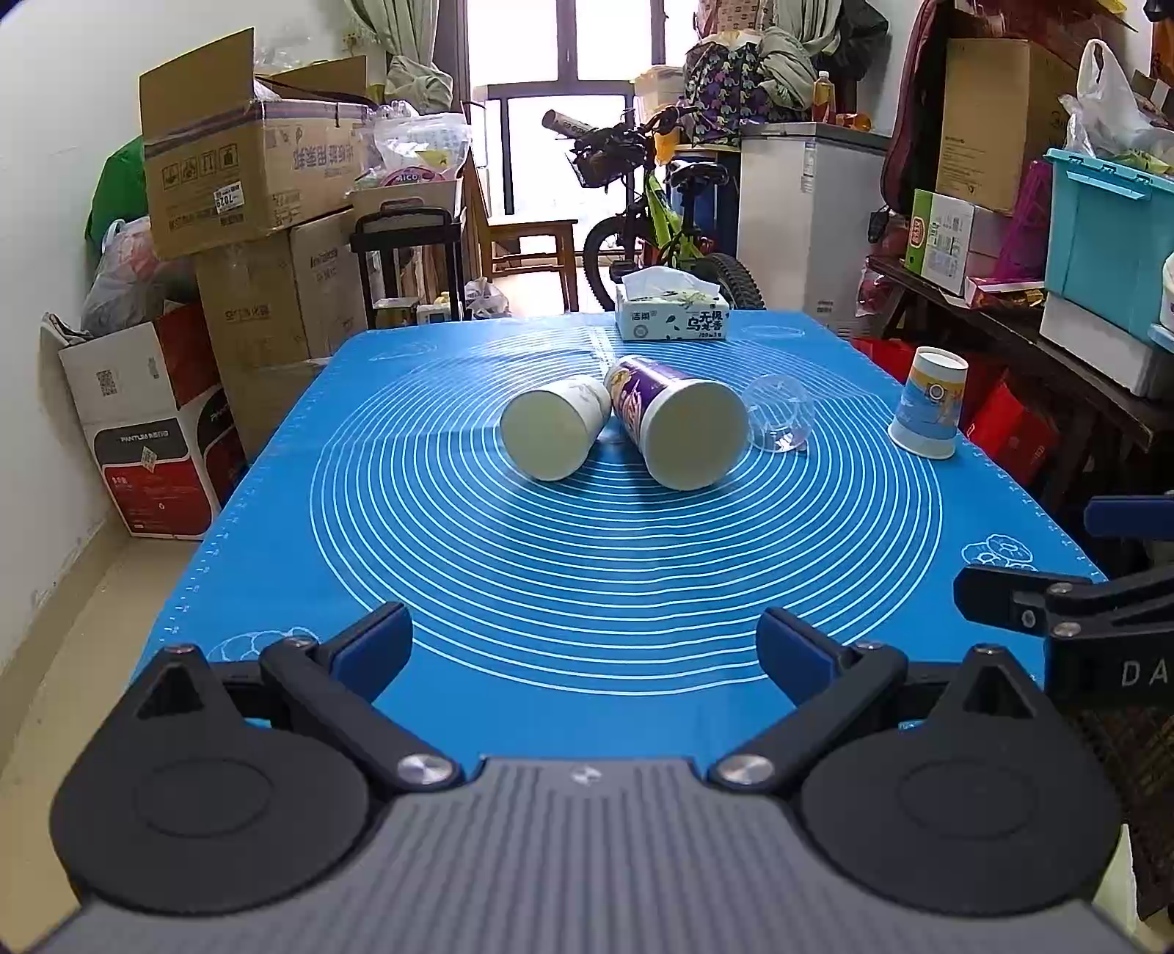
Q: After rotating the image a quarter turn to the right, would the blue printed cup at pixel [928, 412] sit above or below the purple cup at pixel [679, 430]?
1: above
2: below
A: 2
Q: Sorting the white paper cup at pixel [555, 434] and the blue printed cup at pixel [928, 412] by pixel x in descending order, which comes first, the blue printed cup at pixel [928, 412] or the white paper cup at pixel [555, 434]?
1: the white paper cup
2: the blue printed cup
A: 2
